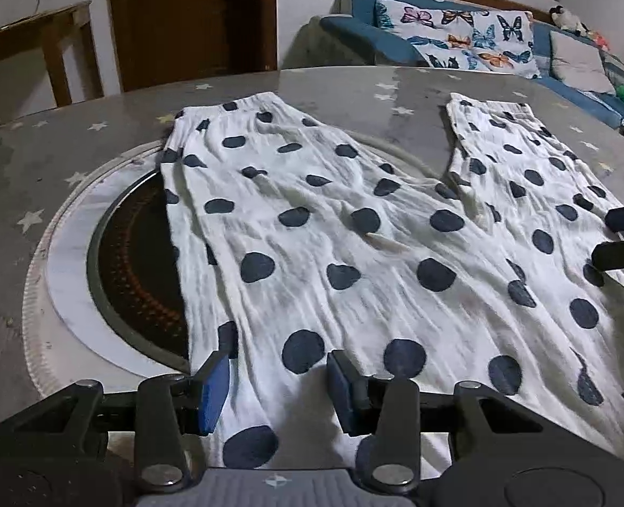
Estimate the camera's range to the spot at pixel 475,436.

7.2 centimetres from the camera.

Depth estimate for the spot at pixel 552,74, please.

The camera is 221.3 centimetres from the spot at pixel 552,74.

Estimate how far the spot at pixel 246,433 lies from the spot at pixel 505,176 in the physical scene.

Straight line: 27.7 centimetres.

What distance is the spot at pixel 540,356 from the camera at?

It's 16.6 centimetres away.

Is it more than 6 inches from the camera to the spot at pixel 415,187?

yes

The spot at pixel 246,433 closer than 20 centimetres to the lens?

yes

